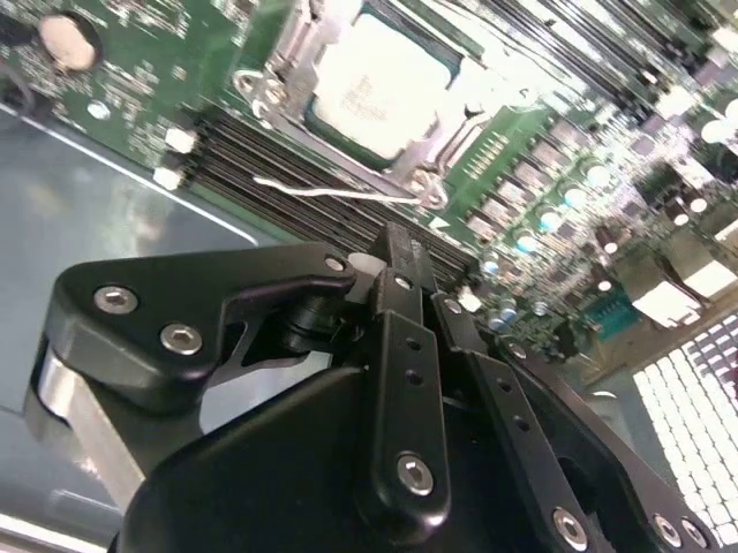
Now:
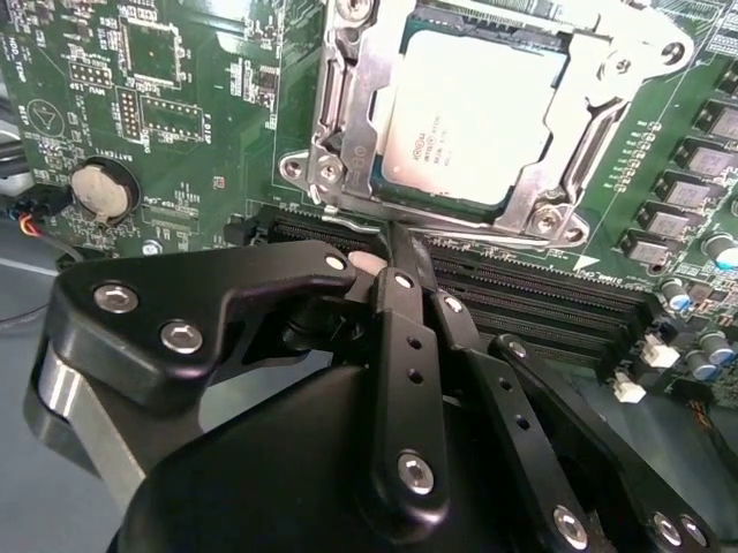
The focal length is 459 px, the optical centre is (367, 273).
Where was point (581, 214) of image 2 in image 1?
[444, 186]
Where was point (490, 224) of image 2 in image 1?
[381, 174]
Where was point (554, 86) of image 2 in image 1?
[446, 88]
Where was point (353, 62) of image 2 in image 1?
[316, 19]
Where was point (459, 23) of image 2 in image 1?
[397, 20]
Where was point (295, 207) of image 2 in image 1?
[238, 115]
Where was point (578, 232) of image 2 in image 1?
[439, 198]
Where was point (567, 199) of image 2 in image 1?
[437, 172]
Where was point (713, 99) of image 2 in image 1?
[538, 132]
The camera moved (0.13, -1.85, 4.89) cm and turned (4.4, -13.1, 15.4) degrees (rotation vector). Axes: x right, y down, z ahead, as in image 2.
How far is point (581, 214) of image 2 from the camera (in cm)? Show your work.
Match in image 1: (444, 186)
Lens distortion: small
Without the rotation = (444, 186) rotated by (-4.4, 13.1, -15.4) degrees = (532, 185)
Shift in x = 532 - 581 = -49 px
Pixels from centre = 532 - 367 = 165 px
Depth = (focal length * move right - pixels from centre * move ahead) / shift = (459 * 0.13 - 165 * 4.89) / (-49) = (59.67 - 806.85) / (-49) = -747.18 / (-49) = 15.2 cm
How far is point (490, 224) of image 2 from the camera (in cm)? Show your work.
Match in image 1: (381, 174)
Lens distortion: small
Without the rotation = (381, 174) rotated by (-4.4, 13.1, -15.4) degrees = (464, 194)
Shift in y = 194 - 224 = -30 px
Pixels from centre = 194 - 273 = -79 px
Depth = (focal length * move down - pixels from centre * move ahead) / shift = (459 * (-1.85) - (-79) * 4.89) / (-30) = (-849.15 - (-386.31)) / (-30) = -462.84 / (-30) = 15.4 cm
